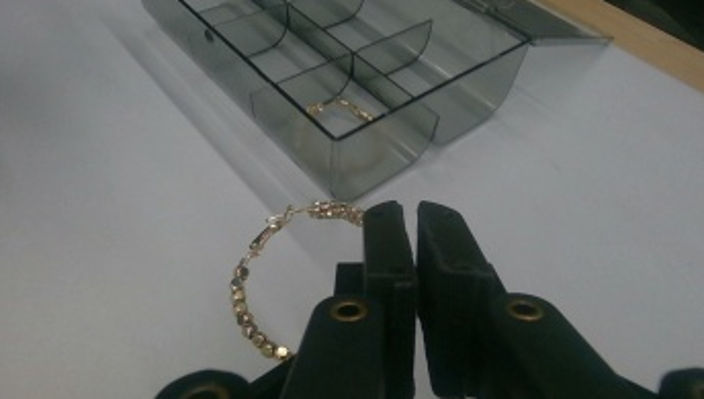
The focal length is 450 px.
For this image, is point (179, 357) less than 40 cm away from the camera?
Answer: Yep.
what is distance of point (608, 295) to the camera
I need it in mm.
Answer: 182 mm.
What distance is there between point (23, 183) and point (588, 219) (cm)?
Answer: 25.7 cm.
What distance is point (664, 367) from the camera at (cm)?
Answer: 16.4 cm.
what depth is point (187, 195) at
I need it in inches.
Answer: 7.9 in.
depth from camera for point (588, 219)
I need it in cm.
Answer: 20.8 cm.
